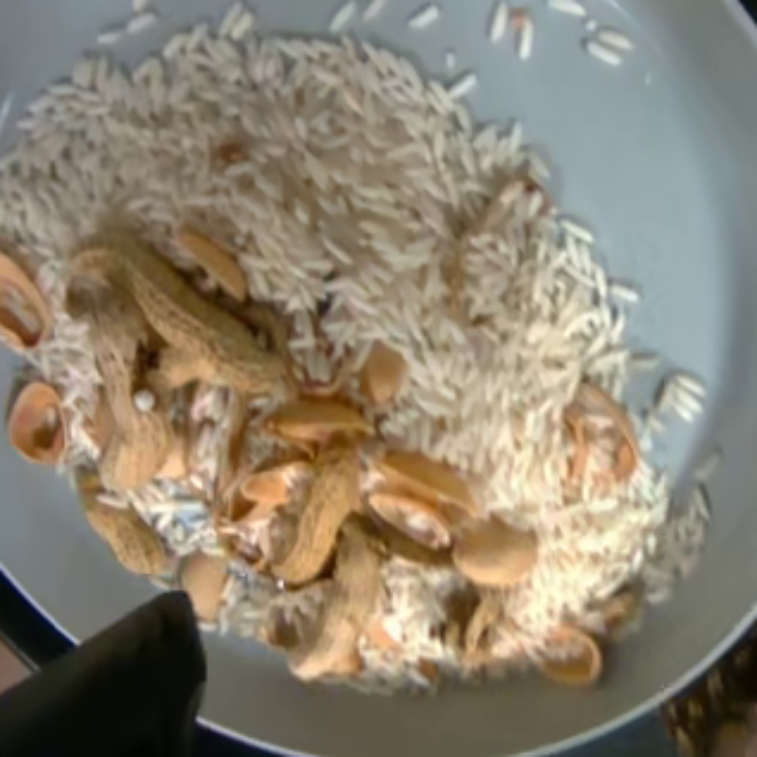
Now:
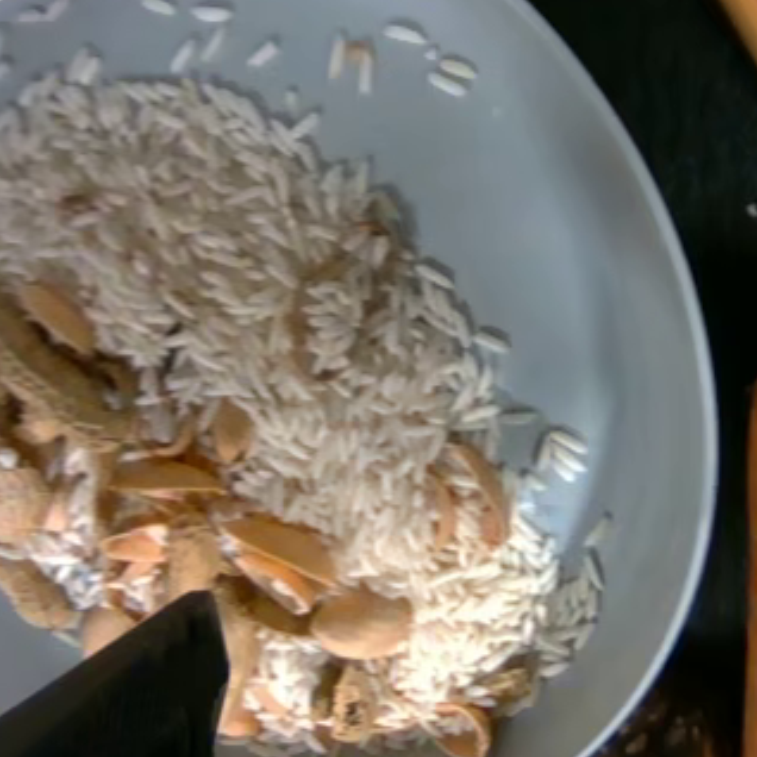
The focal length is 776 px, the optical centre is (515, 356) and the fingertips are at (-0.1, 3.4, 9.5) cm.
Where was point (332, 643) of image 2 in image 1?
[473, 571]
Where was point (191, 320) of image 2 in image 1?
[349, 266]
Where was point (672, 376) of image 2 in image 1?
out of view
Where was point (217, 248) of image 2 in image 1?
[375, 199]
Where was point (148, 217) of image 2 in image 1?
[307, 168]
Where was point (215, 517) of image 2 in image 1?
[361, 454]
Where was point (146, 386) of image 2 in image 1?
[301, 329]
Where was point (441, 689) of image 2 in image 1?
[554, 616]
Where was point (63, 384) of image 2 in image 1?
[220, 326]
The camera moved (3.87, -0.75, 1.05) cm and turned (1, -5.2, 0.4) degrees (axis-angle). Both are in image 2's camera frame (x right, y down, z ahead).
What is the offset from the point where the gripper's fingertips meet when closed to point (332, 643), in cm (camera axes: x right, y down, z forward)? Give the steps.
Same point in image 1: (473, 571)
Lens distortion: small
With the camera's turn undone = (473, 571) rotated by (-1, 5.2, -0.4) degrees = (545, 586)
Parallax in x = 545 − 332 = 213 px
Pixels from centre = 545 − 515 = 30 px
Depth = (focal length × move right − pixels from centre × move ahead) ÷ parallax = (776 × 3.87 − 30 × 1.05) ÷ 213 = (3003.12 − 31.5) ÷ 213 = 2971.62 ÷ 213 = 14.0 cm
Right of the camera = (x − centre x) × depth ÷ focal length = (332 − 515) × 14.0 ÷ 776 = -3.3 cm
Down from the camera = (y − centre y) × depth ÷ focal length = (643 − 356) × 14.0 ÷ 776 = 5.2 cm
From the fingertips = (right, down, depth) − fingertips = (-3.3, 5.2, 14.0) − (-0.1, 3.4, 9.5) = (-3.2, 1.8, 4.5) cm
Between the fingers? no
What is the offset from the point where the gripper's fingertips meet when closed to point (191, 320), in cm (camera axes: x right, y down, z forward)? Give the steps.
Same point in image 1: (349, 266)
Lens distortion: small
With the camera's turn undone = (349, 266) rotated by (-1, 5.2, -0.4) degrees = (421, 282)
Parallax in x = 421 − 191 = 230 px
Pixels from centre = 421 − 515 = -94 px
Depth = (focal length × move right − pixels from centre × move ahead) ÷ parallax = (776 × 3.87 − (-94) × 1.05) ÷ 230 = (3003.12 − (-98.7)) ÷ 230 = 3101.82 ÷ 230 = 13.5 cm
Right of the camera = (x − centre x) × depth ÷ focal length = (191 − 515) × 13.5 ÷ 776 = -5.6 cm
Down from the camera = (y − centre y) × depth ÷ focal length = (320 − 356) × 13.5 ÷ 776 = -0.6 cm
From the fingertips = (right, down, depth) − fingertips = (-5.6, -0.6, 13.5) − (-0.1, 3.4, 9.5) = (-5.5, -4.0, 4.0) cm
Between the fingers? no
